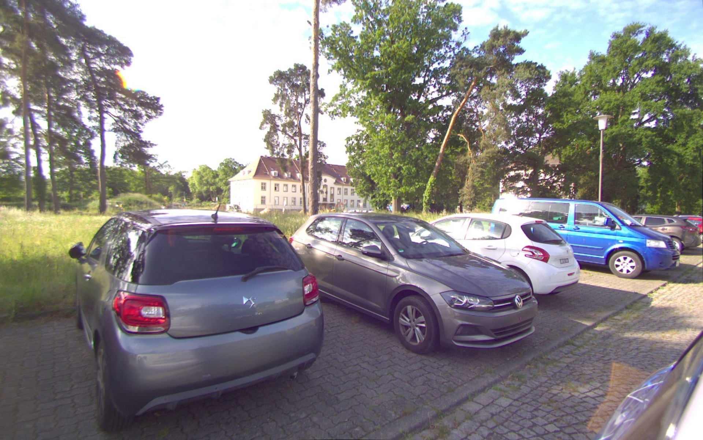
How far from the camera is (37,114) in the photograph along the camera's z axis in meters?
42.8

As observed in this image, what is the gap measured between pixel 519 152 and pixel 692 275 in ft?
124

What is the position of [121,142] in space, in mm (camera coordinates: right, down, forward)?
(-25697, -8058, 41368)

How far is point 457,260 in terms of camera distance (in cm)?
426

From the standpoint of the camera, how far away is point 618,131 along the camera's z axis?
4699 cm

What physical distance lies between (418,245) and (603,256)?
716 centimetres

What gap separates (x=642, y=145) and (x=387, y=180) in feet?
105

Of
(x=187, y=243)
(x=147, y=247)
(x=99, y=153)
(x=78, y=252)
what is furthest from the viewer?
(x=99, y=153)

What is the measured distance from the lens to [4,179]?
73.9m

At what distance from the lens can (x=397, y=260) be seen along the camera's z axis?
431cm

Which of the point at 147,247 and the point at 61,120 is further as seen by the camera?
the point at 61,120

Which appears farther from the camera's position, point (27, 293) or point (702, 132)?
point (702, 132)

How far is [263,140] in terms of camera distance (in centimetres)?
5107

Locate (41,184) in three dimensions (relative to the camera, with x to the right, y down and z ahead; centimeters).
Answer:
(-3223, -317, 3839)

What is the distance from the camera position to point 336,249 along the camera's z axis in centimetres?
520

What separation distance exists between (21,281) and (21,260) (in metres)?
1.03

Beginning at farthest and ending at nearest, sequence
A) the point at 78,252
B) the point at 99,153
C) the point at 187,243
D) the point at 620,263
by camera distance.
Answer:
the point at 99,153 > the point at 620,263 > the point at 78,252 > the point at 187,243

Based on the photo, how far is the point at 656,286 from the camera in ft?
25.9

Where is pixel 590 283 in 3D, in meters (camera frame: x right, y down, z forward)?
(5.47, 1.46, 8.17)

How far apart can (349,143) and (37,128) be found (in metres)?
47.7

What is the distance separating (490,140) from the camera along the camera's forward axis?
38900mm

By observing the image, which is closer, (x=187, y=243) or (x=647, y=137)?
(x=187, y=243)

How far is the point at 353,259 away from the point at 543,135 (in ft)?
169
